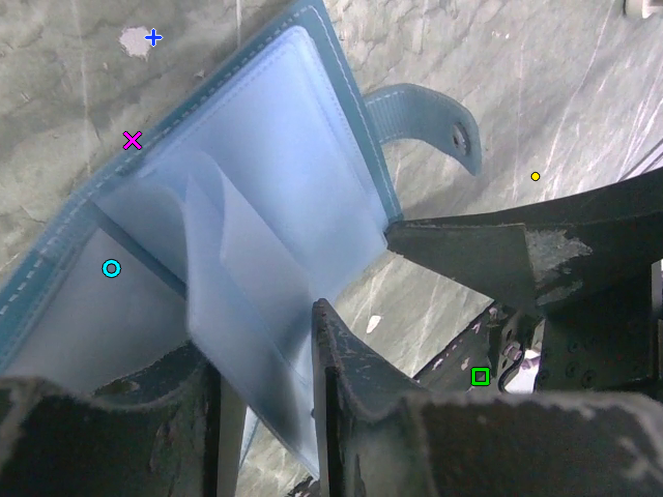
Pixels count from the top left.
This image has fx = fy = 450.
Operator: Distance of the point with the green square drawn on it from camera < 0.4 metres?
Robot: Yes
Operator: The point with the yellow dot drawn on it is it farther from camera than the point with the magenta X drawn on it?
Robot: Yes
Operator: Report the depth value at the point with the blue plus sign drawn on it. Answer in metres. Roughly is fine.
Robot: 0.10 metres
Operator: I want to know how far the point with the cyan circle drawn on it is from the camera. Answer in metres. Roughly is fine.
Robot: 0.11 metres
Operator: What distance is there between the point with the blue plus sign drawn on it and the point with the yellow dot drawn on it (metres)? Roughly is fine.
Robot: 0.24 metres
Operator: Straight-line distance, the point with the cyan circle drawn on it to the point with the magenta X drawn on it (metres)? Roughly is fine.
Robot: 0.03 metres
